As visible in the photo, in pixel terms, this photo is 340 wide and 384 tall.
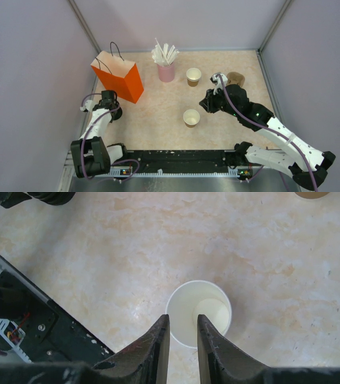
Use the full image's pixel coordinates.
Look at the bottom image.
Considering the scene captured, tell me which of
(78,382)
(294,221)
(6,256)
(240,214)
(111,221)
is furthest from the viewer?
(6,256)

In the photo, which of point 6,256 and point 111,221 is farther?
point 6,256

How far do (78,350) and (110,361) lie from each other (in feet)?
1.396

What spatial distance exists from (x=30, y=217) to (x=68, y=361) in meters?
0.354

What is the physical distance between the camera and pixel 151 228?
0.455 meters

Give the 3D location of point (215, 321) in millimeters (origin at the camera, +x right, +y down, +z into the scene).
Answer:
(75, 54, 380)

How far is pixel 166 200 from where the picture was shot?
45.4 centimetres

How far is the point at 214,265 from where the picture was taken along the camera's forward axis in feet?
1.306

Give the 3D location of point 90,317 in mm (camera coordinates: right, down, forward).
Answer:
(-154, 58, 471)

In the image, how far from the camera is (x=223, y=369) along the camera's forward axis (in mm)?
65

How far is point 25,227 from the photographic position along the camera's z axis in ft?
1.901

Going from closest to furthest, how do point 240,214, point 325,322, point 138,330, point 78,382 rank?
point 78,382 → point 325,322 → point 240,214 → point 138,330

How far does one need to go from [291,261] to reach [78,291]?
0.403 meters

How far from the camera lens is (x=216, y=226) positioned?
0.408 metres

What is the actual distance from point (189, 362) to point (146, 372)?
331 millimetres

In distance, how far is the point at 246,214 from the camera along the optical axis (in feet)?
1.286

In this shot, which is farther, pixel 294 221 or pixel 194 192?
pixel 194 192

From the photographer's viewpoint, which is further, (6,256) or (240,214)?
(6,256)

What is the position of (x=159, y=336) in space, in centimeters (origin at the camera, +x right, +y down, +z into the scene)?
(-0.4, 2.1, 10.4)

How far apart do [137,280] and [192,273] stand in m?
0.108

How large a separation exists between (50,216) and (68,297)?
0.205 m

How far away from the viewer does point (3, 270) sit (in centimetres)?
57.7

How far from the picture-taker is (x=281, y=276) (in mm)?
356
